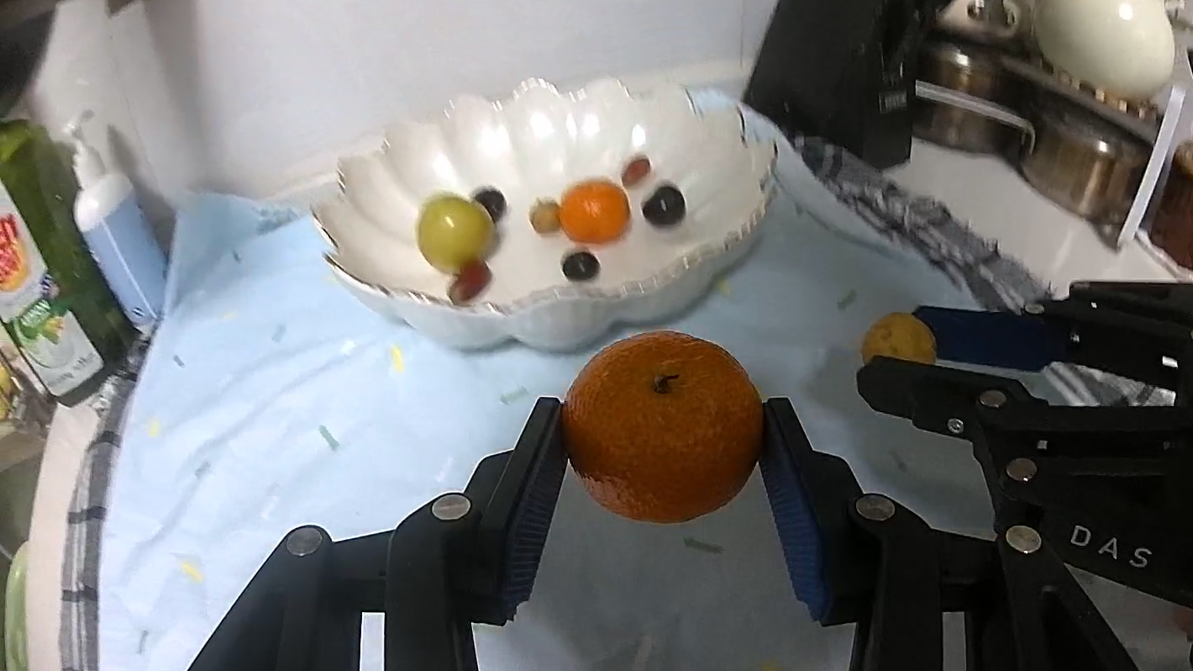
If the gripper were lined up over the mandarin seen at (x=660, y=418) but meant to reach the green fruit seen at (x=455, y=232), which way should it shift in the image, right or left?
left
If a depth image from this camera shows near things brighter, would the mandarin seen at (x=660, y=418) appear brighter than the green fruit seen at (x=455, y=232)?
yes
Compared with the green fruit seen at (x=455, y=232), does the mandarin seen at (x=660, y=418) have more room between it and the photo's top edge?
yes
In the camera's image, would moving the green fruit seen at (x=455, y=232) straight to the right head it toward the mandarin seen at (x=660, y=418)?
yes
